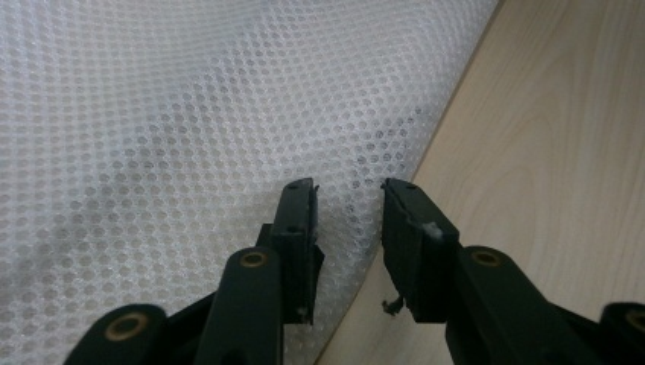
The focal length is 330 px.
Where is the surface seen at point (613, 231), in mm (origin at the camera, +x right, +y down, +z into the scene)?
(118, 20, 133)

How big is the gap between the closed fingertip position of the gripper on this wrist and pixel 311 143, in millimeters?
25

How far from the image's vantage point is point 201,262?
94 mm

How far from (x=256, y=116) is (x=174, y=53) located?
0.174 ft

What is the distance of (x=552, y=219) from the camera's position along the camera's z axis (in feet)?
0.429

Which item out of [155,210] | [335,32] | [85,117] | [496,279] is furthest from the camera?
[335,32]

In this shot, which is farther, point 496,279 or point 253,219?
point 253,219

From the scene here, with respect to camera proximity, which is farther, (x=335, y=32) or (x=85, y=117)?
(x=335, y=32)

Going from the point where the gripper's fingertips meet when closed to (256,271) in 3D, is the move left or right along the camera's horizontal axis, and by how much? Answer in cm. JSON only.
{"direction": "left", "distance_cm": 2.3}

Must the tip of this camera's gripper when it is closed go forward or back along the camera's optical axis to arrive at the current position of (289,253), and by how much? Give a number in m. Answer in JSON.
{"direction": "back", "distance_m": 0.041}

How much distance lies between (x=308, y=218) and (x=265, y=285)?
0.023 metres

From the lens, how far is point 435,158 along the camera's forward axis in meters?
0.135

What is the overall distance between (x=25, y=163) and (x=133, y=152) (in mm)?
32

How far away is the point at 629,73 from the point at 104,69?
0.245m

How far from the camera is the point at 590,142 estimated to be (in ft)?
0.481

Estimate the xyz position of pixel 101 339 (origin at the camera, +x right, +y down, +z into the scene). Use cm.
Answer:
(-3.5, 2.5, 5.2)

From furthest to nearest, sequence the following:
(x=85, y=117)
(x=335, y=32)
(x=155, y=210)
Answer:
(x=335, y=32) → (x=85, y=117) → (x=155, y=210)

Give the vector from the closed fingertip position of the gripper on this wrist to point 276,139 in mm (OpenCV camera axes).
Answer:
(-26, -23, 4)

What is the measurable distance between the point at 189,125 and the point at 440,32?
12.1 centimetres

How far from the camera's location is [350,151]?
0.361 ft

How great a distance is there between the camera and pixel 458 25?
16.0cm

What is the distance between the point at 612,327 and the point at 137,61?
171 millimetres

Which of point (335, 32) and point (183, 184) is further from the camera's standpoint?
point (335, 32)

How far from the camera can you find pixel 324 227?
0.100 metres

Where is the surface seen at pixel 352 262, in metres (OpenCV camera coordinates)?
(0.009, 0.024, 0.098)

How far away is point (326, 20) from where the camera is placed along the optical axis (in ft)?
0.521

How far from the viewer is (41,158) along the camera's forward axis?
0.098 meters
